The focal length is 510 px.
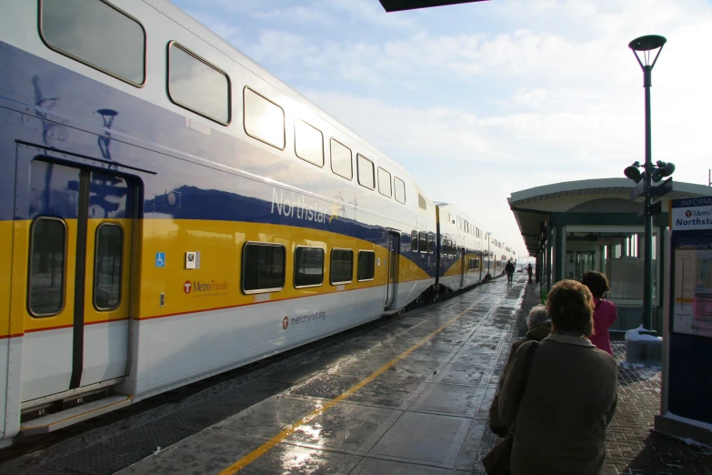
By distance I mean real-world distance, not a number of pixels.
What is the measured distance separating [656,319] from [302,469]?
9.76 meters

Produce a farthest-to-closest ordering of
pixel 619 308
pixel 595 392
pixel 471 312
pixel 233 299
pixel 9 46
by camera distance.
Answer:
1. pixel 471 312
2. pixel 619 308
3. pixel 233 299
4. pixel 9 46
5. pixel 595 392

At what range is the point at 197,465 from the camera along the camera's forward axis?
434 centimetres

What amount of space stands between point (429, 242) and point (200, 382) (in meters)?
11.0

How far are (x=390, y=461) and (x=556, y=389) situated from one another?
2468 mm

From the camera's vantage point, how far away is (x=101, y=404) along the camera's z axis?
176 inches

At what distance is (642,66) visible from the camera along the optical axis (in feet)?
31.0

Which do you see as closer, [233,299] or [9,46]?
[9,46]

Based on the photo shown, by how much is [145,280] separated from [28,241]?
3.72 feet

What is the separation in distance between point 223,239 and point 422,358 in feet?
14.4

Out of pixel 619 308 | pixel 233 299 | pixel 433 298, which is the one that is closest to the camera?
pixel 233 299

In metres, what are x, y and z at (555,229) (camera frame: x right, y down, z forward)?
(4.79, -0.19, 12.31)

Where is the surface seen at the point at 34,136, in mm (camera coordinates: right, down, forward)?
(-2430, -758, 3863)

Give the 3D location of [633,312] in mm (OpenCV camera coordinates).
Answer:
(6130, 1658, 11312)

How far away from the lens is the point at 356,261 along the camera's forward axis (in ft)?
33.1

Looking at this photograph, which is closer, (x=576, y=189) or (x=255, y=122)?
(x=255, y=122)

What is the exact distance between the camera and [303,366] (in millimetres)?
7977

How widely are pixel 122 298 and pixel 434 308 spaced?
13.3 metres

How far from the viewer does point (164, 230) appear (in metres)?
5.04

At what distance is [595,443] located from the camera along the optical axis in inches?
96.5

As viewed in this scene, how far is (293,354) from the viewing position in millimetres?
8766

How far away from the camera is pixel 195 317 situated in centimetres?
547

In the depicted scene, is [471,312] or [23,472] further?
[471,312]
